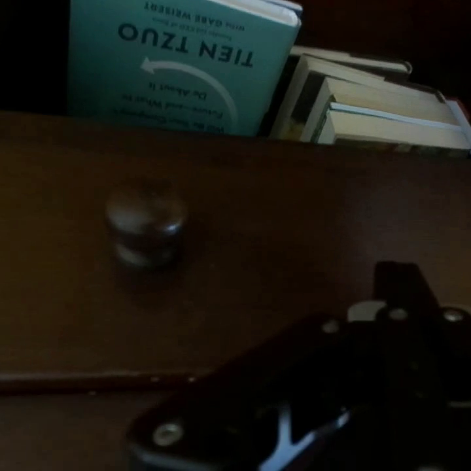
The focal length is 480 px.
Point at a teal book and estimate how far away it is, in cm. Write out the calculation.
Position in the image: (176, 61)
Opposite edges: (69, 61), (282, 69)
Span in the image = sqrt((282 - 69)**2 + (69 - 61)**2) = 213 px
Actual span ~ 16.1 cm
Depth = focal length * actual span / span in the image = 480 * 16.1 / 213 = 36.3 cm
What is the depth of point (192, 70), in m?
0.378
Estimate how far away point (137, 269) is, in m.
0.166
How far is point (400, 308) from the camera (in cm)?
13.1
